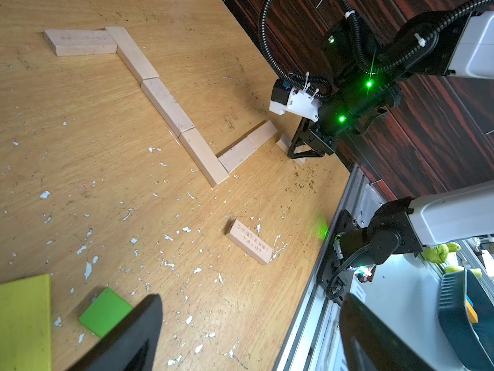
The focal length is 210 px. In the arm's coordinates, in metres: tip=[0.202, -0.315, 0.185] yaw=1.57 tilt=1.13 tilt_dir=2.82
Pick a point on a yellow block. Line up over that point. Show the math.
Yellow block: at (22, 320)
Spot straight below the gripper: (152, 317)
Error right in the picture ≈ -0.098 m
Error up in the picture ≈ -0.004 m
Picture right, in the arm's axes = (cos(yaw), sin(yaw)) = (cos(1.57), sin(1.57)) = (0.001, 1.000)
Picture up, in the arm's axes = (-sin(yaw), cos(yaw)) = (-1.000, 0.001)
Move = error right · picture right + error up · picture up = -0.098 · (0.001, 1.000) + (-0.004) · (-1.000, 0.001) = (0.004, -0.098) m
New position = tip + move = (0.202, -0.315) + (0.004, -0.098) = (0.206, -0.413) m
Length of the move = √(0.004² + (-0.098)²) = 0.098 m
Lined up before moving (within 0.02 m)? 0.098 ≥ 0.02, so no
